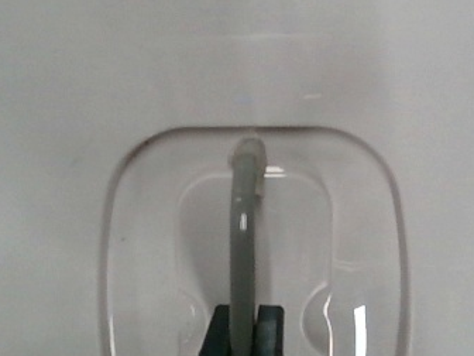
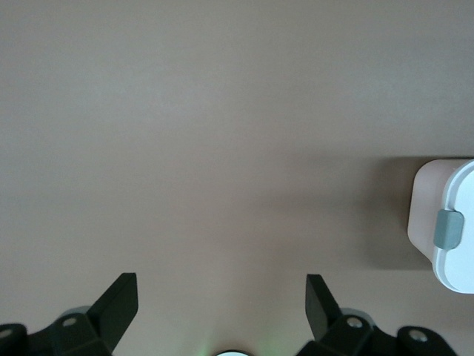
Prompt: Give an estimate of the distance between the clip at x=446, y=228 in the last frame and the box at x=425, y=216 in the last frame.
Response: 7.8 cm

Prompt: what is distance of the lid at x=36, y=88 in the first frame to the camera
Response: 16.3 cm

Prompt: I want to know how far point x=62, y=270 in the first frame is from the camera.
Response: 17.4 cm

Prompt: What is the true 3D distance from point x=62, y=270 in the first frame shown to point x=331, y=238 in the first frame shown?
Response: 8.3 cm

